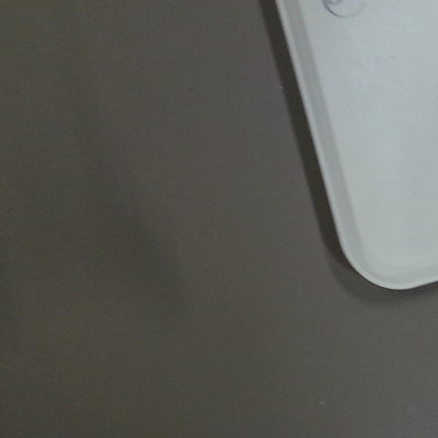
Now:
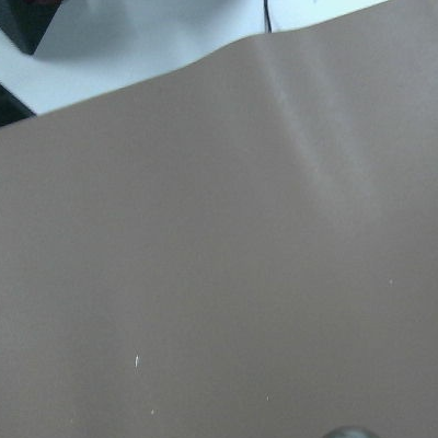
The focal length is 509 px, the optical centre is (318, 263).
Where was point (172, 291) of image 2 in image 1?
out of view
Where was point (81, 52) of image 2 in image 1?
out of view
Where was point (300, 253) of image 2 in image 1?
out of view
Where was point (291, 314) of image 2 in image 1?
out of view
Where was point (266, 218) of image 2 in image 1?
out of view
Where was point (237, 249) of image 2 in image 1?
out of view
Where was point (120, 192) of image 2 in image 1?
out of view
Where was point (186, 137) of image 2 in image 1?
out of view
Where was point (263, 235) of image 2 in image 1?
out of view
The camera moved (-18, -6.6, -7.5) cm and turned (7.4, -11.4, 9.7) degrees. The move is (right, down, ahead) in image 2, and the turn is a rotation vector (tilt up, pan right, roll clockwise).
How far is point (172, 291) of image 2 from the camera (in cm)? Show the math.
Match in image 1: out of view, so can't triangulate
Estimated depth ≈ 37.1 cm
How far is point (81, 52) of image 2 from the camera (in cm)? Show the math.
Match in image 1: out of view, so can't triangulate
Estimated depth ≈ 51.3 cm
